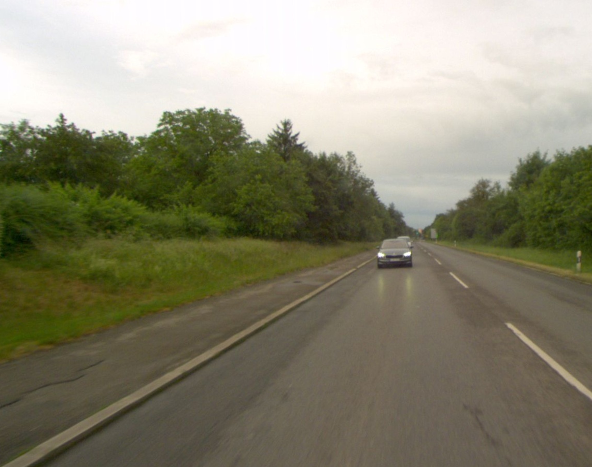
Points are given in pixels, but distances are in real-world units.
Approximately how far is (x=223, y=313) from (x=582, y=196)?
2187 cm

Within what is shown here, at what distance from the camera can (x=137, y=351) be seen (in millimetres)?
7438

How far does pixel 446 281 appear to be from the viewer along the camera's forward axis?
16.1 meters

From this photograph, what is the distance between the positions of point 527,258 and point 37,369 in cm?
2880

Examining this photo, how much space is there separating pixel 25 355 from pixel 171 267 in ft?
30.7

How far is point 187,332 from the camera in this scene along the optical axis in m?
8.78

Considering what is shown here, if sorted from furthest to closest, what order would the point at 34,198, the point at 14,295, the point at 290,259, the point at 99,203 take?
1. the point at 290,259
2. the point at 99,203
3. the point at 34,198
4. the point at 14,295

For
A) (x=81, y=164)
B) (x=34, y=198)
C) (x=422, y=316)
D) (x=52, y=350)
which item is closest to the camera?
(x=52, y=350)

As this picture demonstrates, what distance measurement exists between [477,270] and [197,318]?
15534 mm

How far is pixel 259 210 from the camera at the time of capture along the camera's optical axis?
31.7 m

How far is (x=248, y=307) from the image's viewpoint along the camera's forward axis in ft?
37.4

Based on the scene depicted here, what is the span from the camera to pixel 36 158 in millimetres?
30260

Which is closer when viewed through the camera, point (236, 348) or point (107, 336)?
point (236, 348)

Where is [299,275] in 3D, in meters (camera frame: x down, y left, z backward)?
(1.69, -0.40, -19.33)

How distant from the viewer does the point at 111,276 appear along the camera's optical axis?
14008 mm

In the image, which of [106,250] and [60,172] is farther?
[60,172]

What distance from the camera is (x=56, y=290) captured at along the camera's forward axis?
41.2 ft

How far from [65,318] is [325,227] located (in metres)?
34.1

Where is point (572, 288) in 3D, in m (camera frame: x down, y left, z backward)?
(1.83, -9.18, -13.93)

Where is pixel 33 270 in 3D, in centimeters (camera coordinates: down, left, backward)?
(97, 650, -1446)

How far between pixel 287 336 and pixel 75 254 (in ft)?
29.3

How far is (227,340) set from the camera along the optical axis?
8.09m
